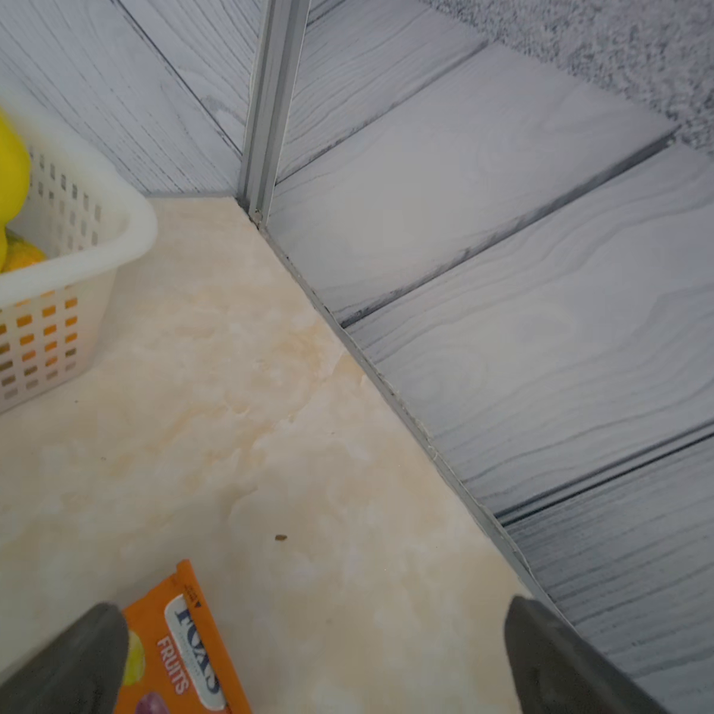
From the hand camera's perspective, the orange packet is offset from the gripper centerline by 7cm down.
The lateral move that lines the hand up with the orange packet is 5cm left.
